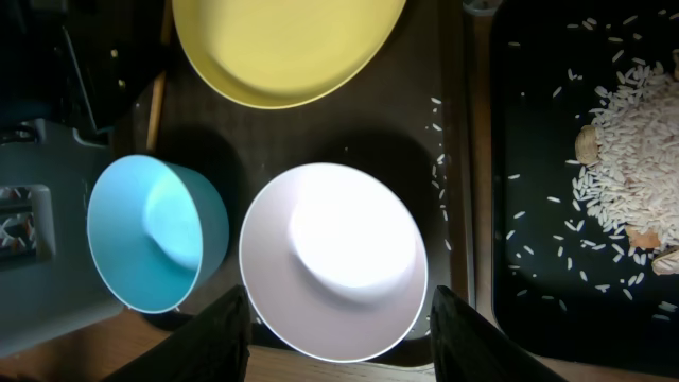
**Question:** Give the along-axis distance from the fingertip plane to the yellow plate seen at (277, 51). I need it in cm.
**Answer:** Around 20.2 cm.

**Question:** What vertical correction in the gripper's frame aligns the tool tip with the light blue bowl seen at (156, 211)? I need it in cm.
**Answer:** 7.4 cm down.

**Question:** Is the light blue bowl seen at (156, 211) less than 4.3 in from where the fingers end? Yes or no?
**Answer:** No.

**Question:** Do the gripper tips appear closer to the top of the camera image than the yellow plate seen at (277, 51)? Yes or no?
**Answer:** No.

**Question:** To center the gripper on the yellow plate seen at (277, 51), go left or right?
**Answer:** Left.

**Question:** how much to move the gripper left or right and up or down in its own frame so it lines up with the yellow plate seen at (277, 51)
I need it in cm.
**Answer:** 4.5 cm left; 5.9 cm up.

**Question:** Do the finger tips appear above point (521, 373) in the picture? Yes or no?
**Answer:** Yes.

